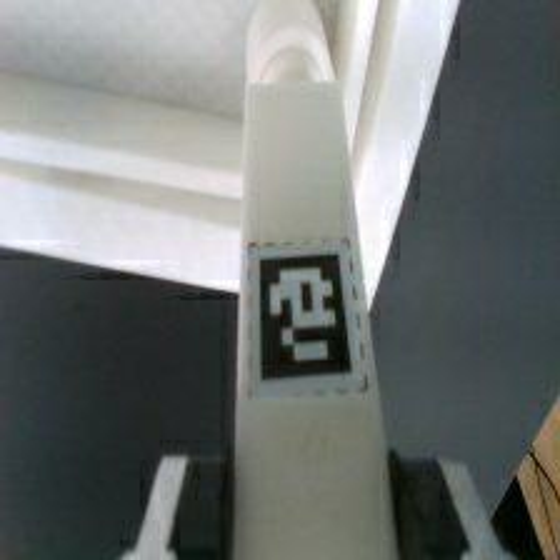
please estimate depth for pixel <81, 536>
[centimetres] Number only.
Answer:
28.8
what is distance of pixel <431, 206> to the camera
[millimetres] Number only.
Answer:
201
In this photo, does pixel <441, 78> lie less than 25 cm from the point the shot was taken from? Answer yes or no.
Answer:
yes
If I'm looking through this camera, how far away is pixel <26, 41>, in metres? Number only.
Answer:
0.153
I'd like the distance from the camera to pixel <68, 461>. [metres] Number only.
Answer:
0.256
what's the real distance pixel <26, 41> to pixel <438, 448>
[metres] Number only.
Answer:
0.271
